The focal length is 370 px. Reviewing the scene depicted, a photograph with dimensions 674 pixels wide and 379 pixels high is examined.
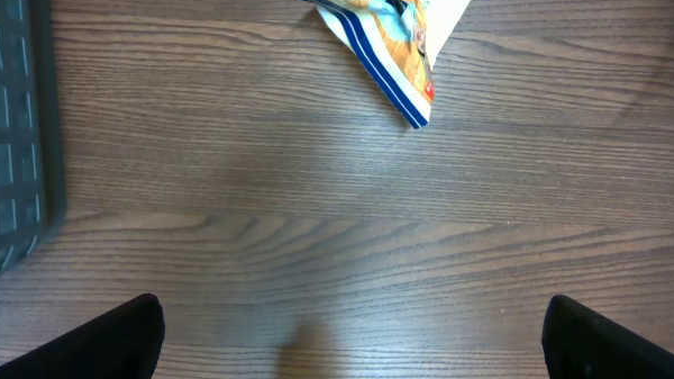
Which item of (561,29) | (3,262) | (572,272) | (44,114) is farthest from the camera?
(572,272)

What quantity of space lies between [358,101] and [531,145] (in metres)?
0.157

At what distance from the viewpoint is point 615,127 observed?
1.027 ft

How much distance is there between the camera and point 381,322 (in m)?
0.333

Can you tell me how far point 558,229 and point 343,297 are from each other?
20.5cm

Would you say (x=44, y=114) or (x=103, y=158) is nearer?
(x=44, y=114)

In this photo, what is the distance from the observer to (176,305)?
0.328 meters

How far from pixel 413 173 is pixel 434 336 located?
0.153 meters

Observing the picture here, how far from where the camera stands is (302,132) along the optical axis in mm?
311

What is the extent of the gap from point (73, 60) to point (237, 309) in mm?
250

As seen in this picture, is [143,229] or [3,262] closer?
[3,262]

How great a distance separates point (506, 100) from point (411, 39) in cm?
11.6

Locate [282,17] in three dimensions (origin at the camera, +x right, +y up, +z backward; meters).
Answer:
(-0.044, 0.141, -0.299)

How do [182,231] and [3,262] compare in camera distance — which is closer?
[3,262]

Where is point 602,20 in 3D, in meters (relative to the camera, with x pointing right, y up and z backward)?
(0.228, 0.145, -0.302)

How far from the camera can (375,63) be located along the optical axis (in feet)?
0.848

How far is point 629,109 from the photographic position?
0.311 m

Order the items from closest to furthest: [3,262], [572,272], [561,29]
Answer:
1. [3,262]
2. [561,29]
3. [572,272]

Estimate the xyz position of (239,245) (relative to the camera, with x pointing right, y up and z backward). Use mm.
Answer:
(-85, -49, -322)

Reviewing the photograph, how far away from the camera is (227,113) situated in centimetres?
30.8

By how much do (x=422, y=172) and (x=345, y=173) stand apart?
6.7 centimetres

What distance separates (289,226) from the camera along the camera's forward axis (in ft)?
1.052

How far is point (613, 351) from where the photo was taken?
0.066 m
